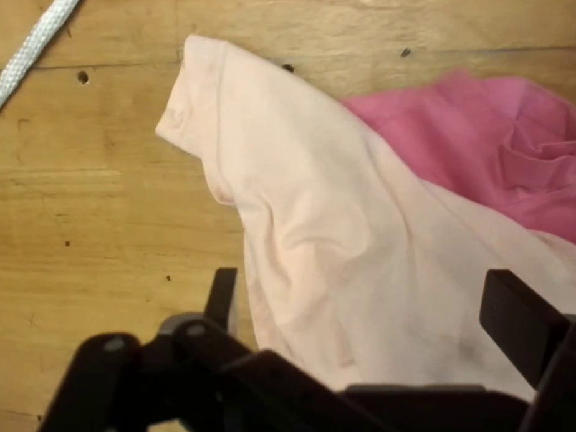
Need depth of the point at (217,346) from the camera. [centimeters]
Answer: roughly 10.7 cm
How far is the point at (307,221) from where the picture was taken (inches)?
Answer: roughly 11.7 in
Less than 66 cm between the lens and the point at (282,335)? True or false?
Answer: true
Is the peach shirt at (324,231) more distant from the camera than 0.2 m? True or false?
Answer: true
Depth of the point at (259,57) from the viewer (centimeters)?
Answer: roughly 31.4 cm
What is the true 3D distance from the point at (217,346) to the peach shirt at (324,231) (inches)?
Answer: roughly 7.4 in
